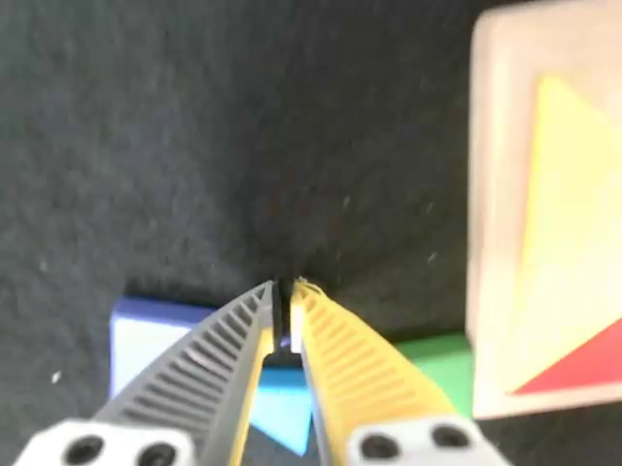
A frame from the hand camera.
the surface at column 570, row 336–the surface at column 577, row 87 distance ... 70 mm.
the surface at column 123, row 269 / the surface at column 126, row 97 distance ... 45 mm.
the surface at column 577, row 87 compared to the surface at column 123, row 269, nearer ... The surface at column 577, row 87.
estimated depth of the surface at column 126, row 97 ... 92 mm.
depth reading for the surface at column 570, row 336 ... 121 mm.
